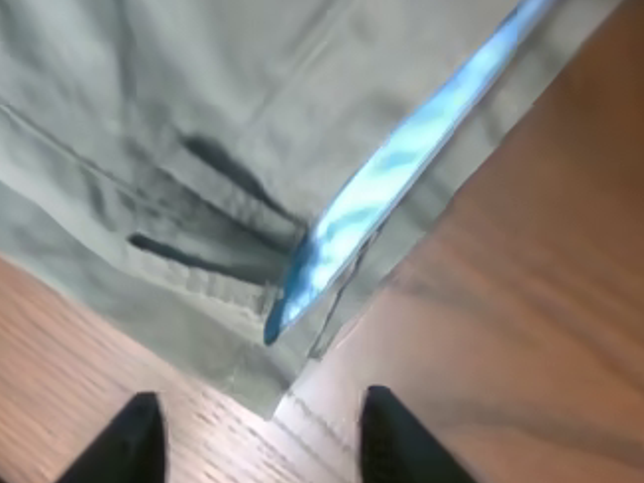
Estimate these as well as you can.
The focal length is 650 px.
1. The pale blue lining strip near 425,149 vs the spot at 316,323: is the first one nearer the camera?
Yes.
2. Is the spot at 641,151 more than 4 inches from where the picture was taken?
Yes.
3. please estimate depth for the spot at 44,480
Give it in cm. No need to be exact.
29 centimetres.
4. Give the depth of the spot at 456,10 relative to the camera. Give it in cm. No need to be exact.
18 centimetres.
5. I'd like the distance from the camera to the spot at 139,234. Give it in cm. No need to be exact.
20 centimetres.
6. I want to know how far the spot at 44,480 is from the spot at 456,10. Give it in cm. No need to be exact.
27 centimetres.
